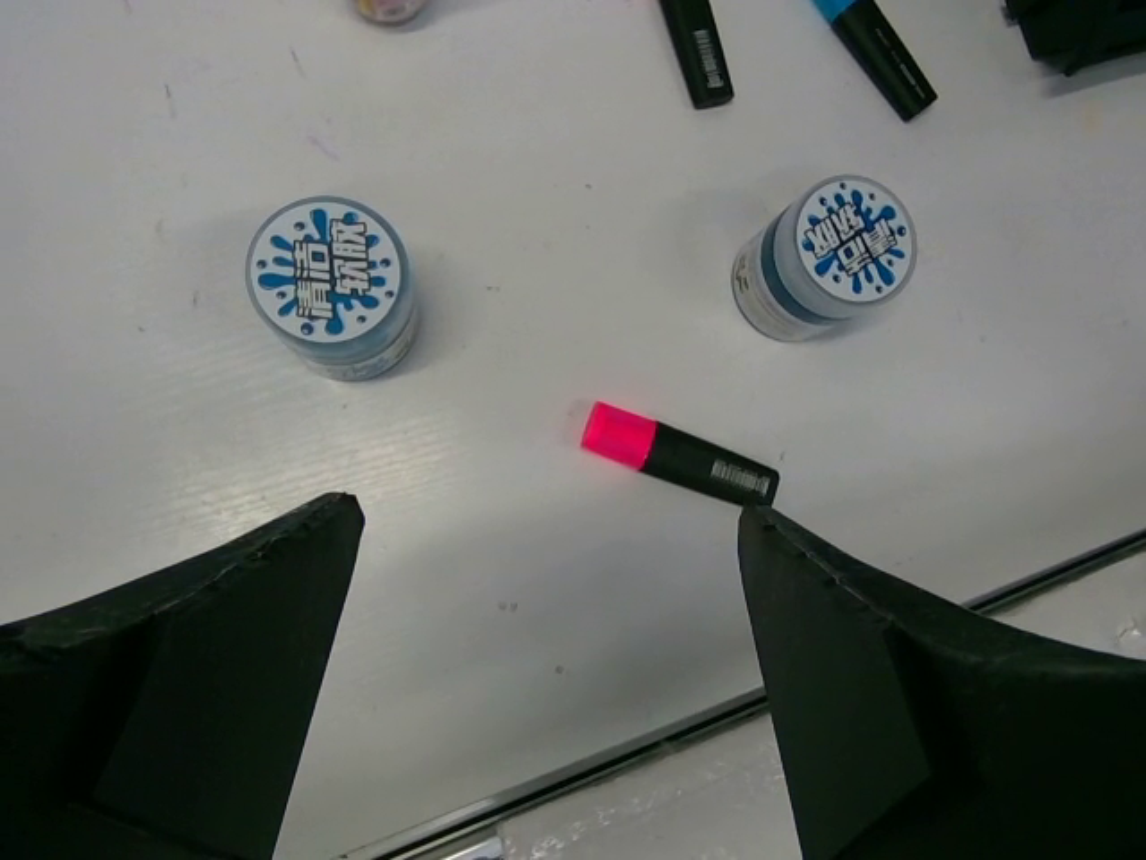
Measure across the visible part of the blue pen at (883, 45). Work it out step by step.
Physical size ≈ 2.5 cm
Opposite edges: (860, 62), (898, 35)
Size in pixels = sqrt((898 - 860)^2 + (62 - 35)^2) = 47 px
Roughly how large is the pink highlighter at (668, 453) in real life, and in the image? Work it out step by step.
Physical size ≈ 10.5 cm
Opposite edges: (586, 423), (774, 493)
Size in pixels = sqrt((774 - 586)^2 + (493 - 423)^2) = 201 px
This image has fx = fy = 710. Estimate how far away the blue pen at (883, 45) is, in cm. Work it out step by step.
Distance = focal length * physical size / size in pixels = 710 * 2.5 / 47 = 37.8 cm
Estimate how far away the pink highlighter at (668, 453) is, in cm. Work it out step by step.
Distance = focal length * physical size / size in pixels = 710 * 10.5 / 201 = 37.1 cm
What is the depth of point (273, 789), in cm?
11.1
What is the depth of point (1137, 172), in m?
0.438
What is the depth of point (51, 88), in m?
0.333
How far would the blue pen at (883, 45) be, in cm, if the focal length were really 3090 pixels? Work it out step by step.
Distance = focal length * physical size / size in pixels = 3090 * 2.5 / 47 = 164.4 cm
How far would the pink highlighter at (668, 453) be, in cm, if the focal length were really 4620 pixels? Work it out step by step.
Distance = focal length * physical size / size in pixels = 4620 * 10.5 / 201 = 241.3 cm
